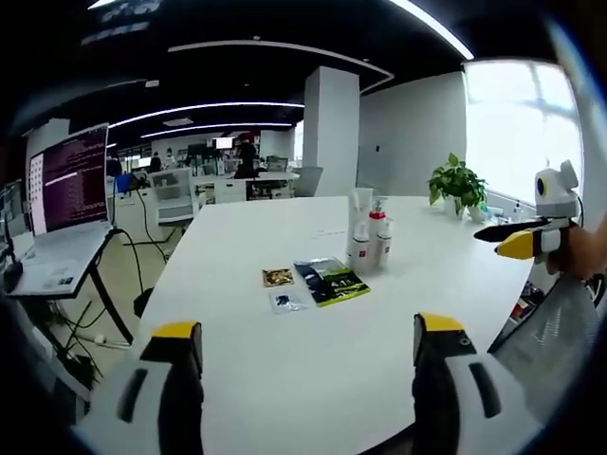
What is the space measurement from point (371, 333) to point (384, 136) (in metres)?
3.60

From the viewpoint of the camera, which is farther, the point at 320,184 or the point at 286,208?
the point at 320,184

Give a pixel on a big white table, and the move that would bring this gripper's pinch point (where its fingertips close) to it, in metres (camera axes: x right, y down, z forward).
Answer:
[284,331], offset (-0.033, 0.108, 0.151)

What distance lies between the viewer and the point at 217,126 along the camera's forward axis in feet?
15.42

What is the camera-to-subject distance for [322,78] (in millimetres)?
2518

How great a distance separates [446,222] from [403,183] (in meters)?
2.30

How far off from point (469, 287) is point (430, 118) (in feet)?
9.47

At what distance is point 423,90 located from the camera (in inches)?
83.76

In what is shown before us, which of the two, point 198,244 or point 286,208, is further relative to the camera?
point 286,208

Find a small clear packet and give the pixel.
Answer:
(285, 301)

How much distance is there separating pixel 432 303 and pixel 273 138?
18.169ft

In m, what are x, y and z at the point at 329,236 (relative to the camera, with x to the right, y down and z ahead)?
(0.072, 0.029, 0.642)

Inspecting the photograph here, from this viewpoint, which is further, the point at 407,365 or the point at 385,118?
the point at 385,118

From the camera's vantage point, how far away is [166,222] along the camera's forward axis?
5.162 ft

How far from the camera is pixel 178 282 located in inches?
14.25

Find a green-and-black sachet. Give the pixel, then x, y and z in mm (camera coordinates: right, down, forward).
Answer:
(332,281), at (52, 111, 401)

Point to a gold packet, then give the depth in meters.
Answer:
(277,278), 0.412 meters

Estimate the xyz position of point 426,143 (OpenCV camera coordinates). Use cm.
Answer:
(174.0, -122.6, 235.7)

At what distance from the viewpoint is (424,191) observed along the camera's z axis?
2533mm

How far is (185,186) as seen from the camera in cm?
159.4

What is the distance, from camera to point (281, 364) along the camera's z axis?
21.6cm
